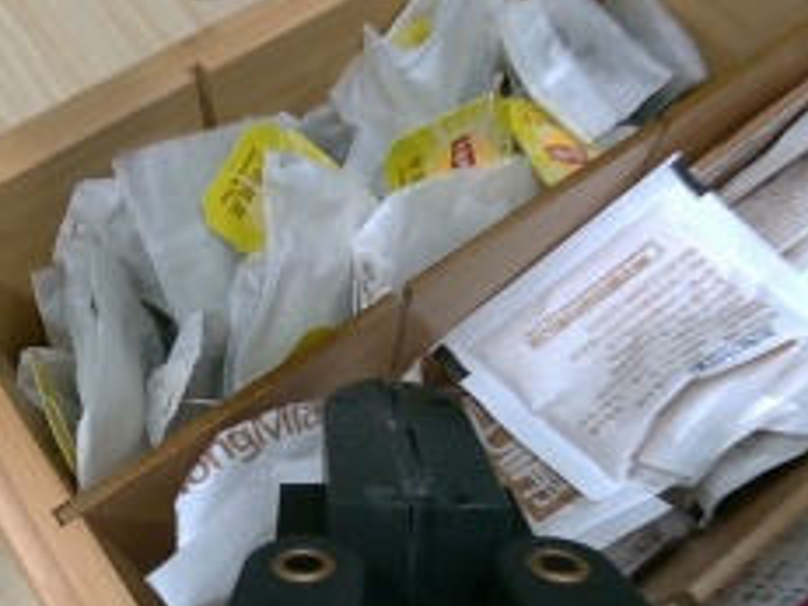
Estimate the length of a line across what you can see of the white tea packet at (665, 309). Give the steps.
True size ≈ 6.6 cm
Opposite edges: (511, 431), (756, 239)
Apparent size = sqrt((756 - 511)^2 + (431 - 239)^2) = 311 px
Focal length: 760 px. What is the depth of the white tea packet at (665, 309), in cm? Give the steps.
Distance from the camera = focal length * true size / apparent size = 760 * 6.6 / 311 = 16.1 cm
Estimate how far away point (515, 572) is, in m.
0.072
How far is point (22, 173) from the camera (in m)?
0.154
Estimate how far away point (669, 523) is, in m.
0.151
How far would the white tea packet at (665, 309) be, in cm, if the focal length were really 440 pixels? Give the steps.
Distance from the camera = focal length * true size / apparent size = 440 * 6.6 / 311 = 9.3 cm
